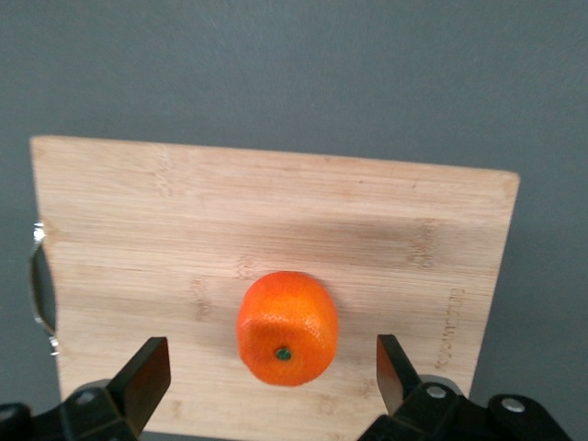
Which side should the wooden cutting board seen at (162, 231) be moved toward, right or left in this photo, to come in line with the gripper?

Right.

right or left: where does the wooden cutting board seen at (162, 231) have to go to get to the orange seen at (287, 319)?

Right.

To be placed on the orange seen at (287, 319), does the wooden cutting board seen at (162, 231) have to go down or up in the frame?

Down.

